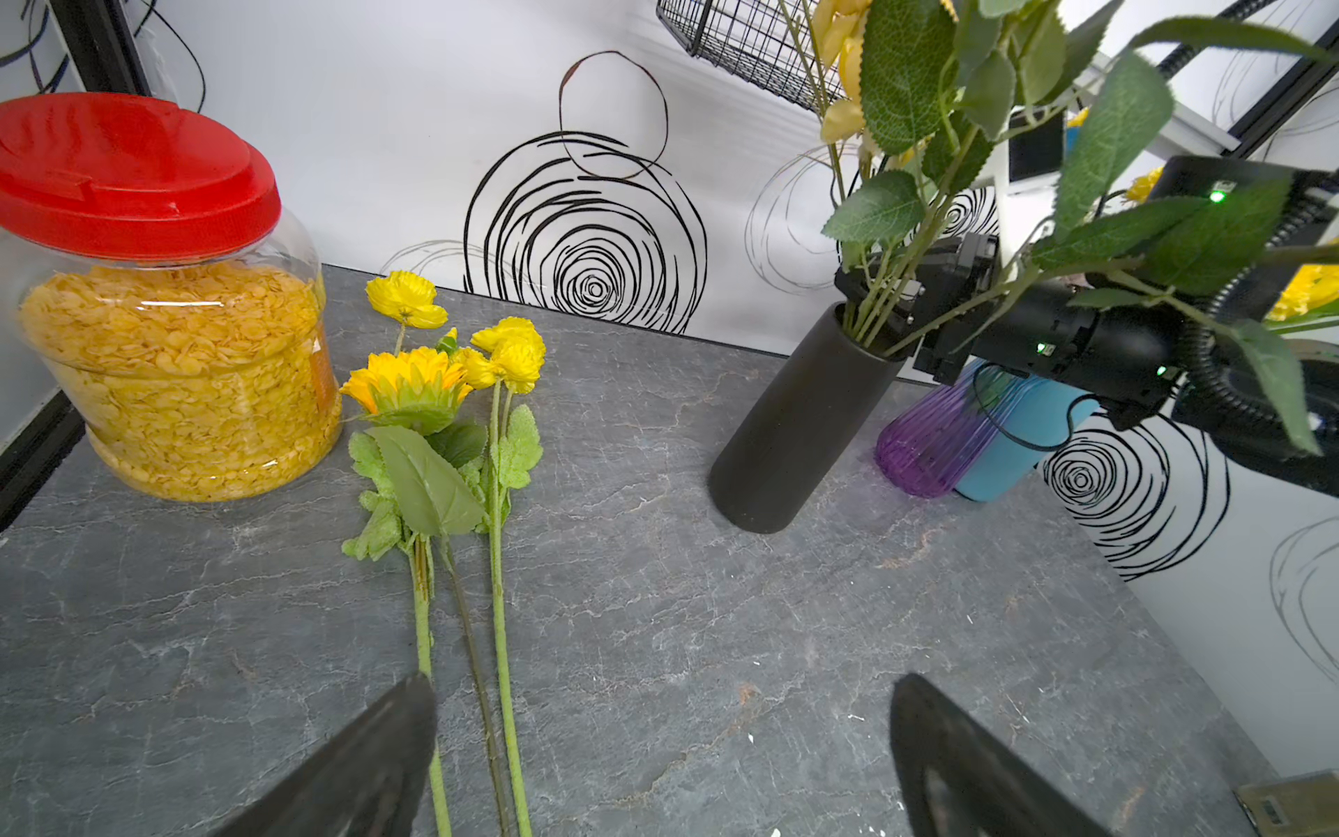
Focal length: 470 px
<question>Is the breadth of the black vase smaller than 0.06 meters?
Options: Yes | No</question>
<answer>No</answer>
